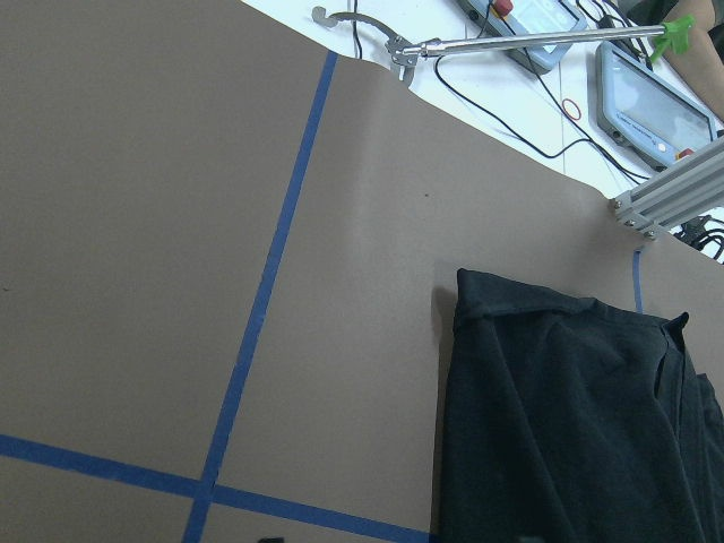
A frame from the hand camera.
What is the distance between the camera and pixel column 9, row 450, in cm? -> Somewhere near 27.4 centimetres.
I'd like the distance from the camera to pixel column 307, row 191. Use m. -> Its depth is about 0.425 metres.
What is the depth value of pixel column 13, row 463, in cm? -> Somewhere near 27.2 centimetres.
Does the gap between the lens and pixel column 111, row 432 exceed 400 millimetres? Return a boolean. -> false
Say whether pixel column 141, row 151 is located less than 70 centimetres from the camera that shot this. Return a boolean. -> true
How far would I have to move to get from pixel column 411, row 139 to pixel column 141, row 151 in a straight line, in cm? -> About 24.5 centimetres, straight-line.
